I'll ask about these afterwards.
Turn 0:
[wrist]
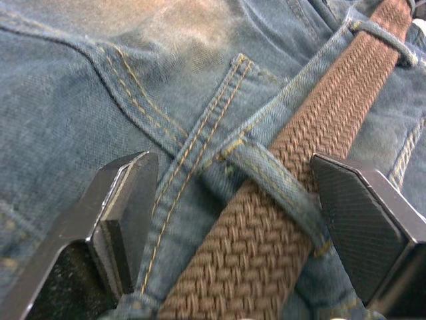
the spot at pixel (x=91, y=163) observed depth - 9.2 centimeters.
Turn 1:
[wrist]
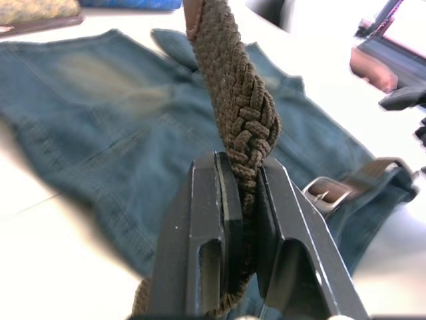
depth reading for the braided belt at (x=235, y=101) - 8.0 centimeters.
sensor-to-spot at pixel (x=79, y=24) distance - 43.3 centimeters.
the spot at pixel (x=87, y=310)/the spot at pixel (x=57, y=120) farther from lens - The spot at pixel (x=57, y=120).
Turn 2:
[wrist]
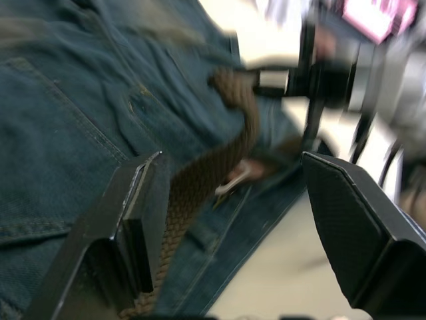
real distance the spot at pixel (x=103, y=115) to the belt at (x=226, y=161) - 11.8 centimeters.
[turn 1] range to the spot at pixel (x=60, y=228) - 20.6 centimeters.
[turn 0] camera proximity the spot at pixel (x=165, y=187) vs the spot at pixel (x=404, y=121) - The spot at pixel (x=165, y=187).
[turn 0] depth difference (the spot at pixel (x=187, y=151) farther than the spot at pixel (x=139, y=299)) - 2.5 centimeters.
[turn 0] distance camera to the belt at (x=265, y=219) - 8.8 centimeters.
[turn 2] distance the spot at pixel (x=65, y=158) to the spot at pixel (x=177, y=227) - 10.6 centimeters.
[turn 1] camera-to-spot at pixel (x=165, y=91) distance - 37.5 centimeters.
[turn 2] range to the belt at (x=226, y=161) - 20.5 centimeters.
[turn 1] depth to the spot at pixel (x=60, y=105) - 28.5 centimeters.
